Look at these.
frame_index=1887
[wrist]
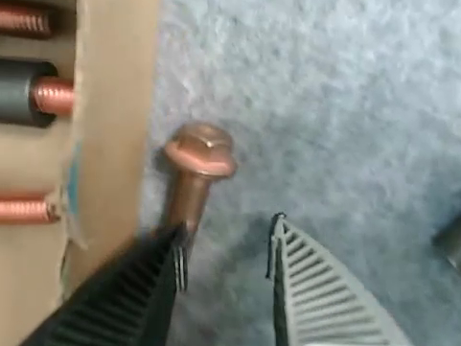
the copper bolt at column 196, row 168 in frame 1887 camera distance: 11.3 centimetres.
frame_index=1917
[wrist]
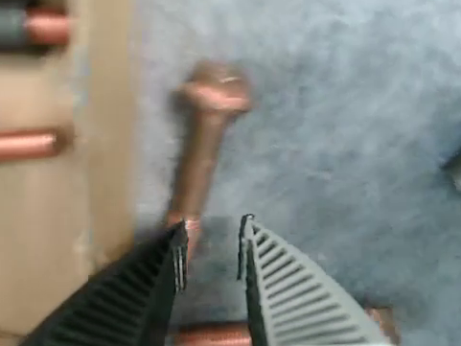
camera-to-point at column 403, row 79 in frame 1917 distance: 12.7 centimetres.
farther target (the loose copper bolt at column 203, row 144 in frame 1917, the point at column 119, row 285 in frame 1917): The loose copper bolt at column 203, row 144 in frame 1917.
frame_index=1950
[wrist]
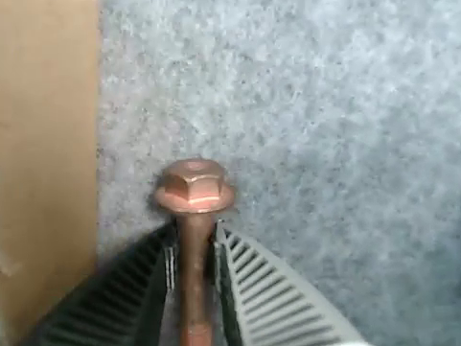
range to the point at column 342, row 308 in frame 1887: 8.9 centimetres.
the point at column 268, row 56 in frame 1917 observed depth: 12.8 centimetres.
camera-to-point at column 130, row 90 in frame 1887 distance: 10.4 centimetres.
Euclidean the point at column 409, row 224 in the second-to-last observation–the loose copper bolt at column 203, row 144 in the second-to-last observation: 7.1 centimetres.
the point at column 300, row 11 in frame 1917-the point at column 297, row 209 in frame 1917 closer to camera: The point at column 300, row 11 in frame 1917.
